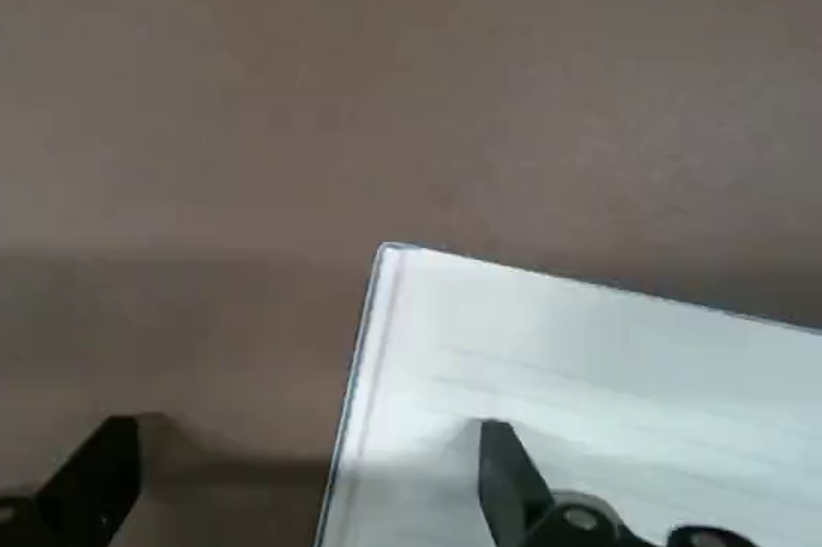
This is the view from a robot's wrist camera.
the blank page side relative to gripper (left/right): right
